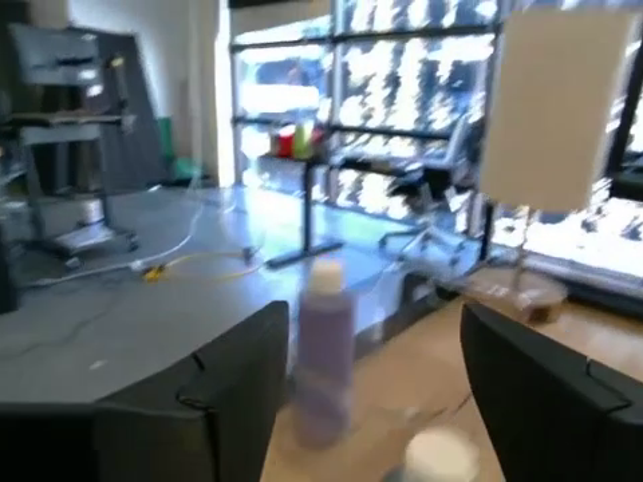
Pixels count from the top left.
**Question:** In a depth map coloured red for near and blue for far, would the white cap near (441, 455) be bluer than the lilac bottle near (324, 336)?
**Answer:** no

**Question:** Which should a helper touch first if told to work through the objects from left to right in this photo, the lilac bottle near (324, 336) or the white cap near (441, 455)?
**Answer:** the lilac bottle

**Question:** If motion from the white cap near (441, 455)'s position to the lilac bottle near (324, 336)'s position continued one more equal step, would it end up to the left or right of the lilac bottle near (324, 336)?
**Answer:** left

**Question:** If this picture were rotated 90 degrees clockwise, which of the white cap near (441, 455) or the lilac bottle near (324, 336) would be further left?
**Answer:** the white cap

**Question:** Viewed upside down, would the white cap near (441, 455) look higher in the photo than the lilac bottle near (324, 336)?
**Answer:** yes

